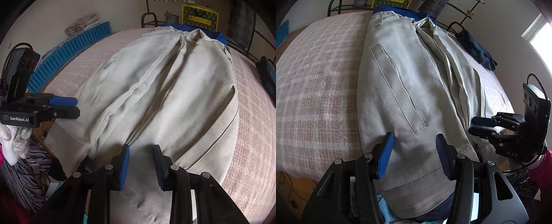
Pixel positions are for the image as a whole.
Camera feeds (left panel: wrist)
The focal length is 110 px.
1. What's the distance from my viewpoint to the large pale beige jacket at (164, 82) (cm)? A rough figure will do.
around 16 centimetres
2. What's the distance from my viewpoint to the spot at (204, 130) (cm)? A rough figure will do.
around 12 centimetres
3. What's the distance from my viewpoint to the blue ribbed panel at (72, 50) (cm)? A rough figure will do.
around 116 centimetres
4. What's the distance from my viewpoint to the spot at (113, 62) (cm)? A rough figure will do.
around 21 centimetres
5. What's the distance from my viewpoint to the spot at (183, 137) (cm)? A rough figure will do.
around 12 centimetres
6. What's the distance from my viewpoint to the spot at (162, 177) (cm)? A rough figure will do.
around 7 centimetres
